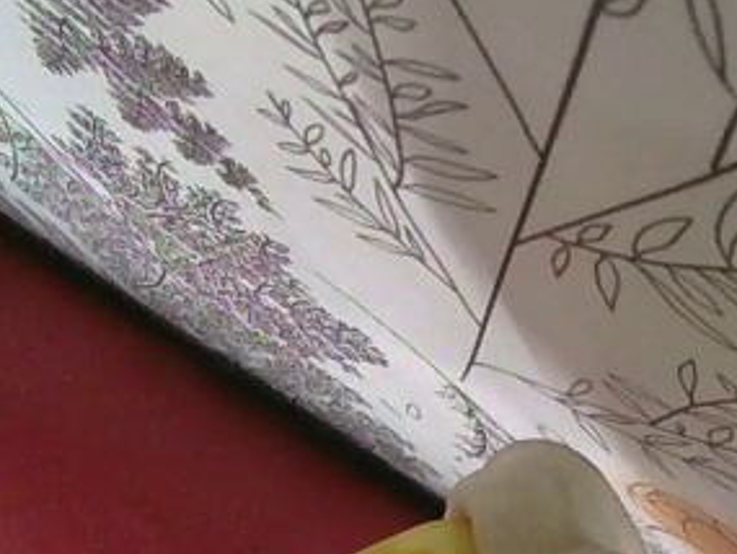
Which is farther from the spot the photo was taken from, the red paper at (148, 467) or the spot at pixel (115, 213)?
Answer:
red paper at (148, 467)
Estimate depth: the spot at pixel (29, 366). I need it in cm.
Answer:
23.4
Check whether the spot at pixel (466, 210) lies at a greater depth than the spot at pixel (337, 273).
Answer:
No
